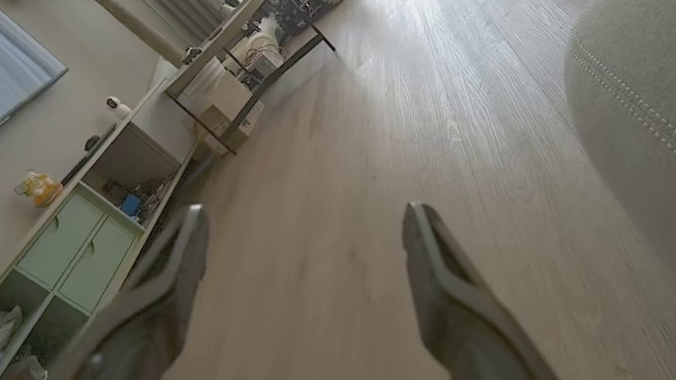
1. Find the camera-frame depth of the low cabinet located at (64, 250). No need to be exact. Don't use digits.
one hundred seventy centimetres
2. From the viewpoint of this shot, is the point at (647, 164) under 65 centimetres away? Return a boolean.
true
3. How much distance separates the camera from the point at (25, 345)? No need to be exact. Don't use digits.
one hundred sixty-six centimetres
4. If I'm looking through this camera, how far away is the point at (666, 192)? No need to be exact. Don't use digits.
twenty-nine centimetres
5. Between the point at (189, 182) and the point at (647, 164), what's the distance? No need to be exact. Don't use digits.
two hundred seventy-eight centimetres
